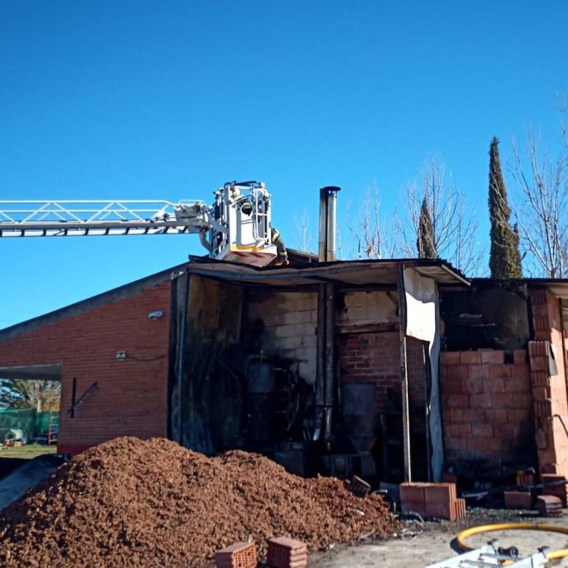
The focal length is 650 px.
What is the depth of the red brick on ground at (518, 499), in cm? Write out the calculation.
Endpoints: (503, 499), (533, 499)
Actual size: about 40.3 cm
Size in the image = 533 - 503 = 30 px
Depth = focal length * actual size / size in the image = 650 * 40.3 / 30 = 873.2 cm
